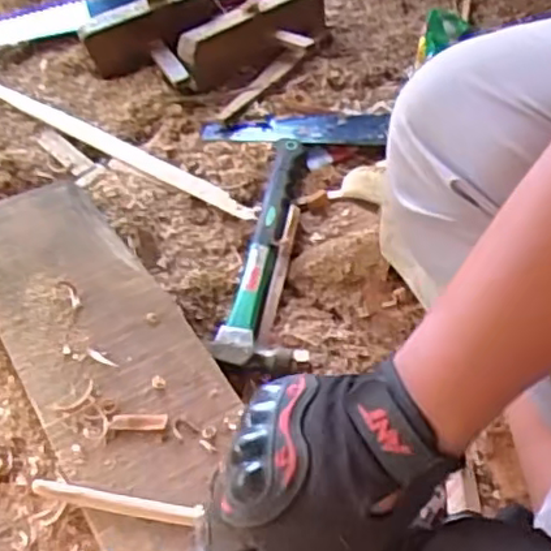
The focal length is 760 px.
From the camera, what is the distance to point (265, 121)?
0.77m

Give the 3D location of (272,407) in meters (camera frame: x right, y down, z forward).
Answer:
(-0.001, 0.073, 0.422)

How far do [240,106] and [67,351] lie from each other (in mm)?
346

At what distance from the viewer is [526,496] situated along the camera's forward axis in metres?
0.52

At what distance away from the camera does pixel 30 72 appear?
839mm

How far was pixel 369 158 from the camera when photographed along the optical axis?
739mm

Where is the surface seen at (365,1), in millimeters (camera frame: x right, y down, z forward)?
(115, -348, 956)

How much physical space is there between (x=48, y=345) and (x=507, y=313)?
33.3 cm

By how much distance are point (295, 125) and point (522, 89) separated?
376 mm

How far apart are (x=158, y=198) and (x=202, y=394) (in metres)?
0.24

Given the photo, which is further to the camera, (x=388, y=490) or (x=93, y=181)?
(x=93, y=181)

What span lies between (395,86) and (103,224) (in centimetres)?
36.3

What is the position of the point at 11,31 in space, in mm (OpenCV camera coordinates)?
(-310, -286, 877)

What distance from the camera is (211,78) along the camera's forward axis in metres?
0.81

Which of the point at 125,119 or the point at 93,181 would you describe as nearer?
the point at 93,181

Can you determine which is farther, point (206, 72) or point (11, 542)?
point (206, 72)

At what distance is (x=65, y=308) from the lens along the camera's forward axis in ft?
1.85

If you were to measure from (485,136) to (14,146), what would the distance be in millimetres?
503

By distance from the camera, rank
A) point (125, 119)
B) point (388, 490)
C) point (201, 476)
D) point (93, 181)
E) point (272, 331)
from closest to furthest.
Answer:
point (388, 490)
point (201, 476)
point (272, 331)
point (93, 181)
point (125, 119)

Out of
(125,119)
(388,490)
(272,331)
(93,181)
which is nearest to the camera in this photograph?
(388,490)

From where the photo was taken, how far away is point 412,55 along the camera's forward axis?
2.859 ft

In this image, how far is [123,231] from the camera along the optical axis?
65.9 centimetres

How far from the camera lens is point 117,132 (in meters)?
0.77
